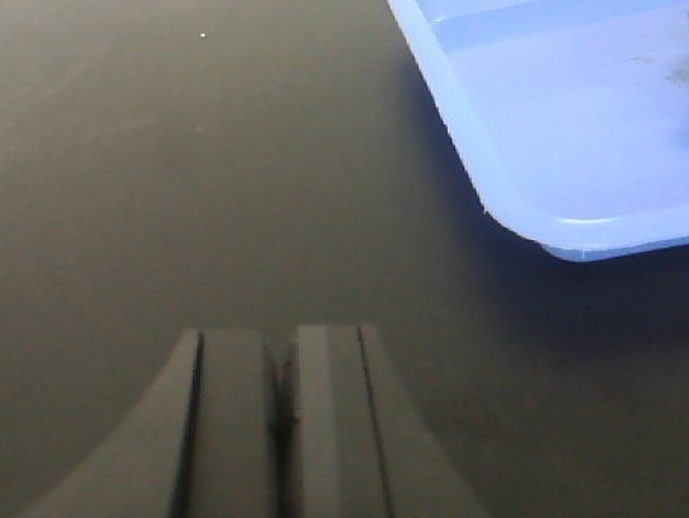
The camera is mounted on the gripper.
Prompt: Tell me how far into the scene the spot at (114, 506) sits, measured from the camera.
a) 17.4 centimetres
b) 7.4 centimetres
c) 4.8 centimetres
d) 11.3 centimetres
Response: b)

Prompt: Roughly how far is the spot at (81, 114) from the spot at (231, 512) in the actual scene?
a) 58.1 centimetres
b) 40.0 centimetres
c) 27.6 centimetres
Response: b)

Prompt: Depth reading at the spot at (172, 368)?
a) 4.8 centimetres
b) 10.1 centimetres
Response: b)

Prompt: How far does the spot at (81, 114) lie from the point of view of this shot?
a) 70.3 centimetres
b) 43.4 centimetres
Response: b)

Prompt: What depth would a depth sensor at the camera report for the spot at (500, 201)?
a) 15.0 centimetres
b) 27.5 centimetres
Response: b)

